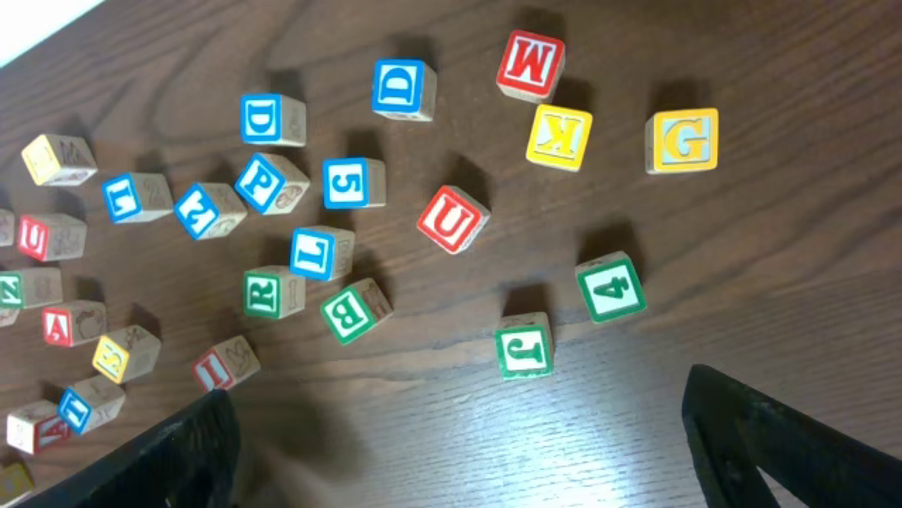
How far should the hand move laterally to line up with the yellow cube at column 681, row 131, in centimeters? 11.8 cm to the right to line up with the yellow cube at column 681, row 131.
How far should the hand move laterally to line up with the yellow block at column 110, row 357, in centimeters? 26.3 cm to the left to line up with the yellow block at column 110, row 357.
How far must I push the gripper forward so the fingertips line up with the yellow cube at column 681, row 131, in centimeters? About 16.3 cm, forward only.
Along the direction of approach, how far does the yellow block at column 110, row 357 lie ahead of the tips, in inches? 8.4 in in the pointing direction.
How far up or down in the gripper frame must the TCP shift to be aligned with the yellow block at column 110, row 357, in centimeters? In the gripper's own frame, the vertical correction needed to align with the yellow block at column 110, row 357 is 15.0 cm down.
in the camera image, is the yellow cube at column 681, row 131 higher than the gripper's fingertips Yes.
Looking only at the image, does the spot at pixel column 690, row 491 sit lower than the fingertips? Yes.
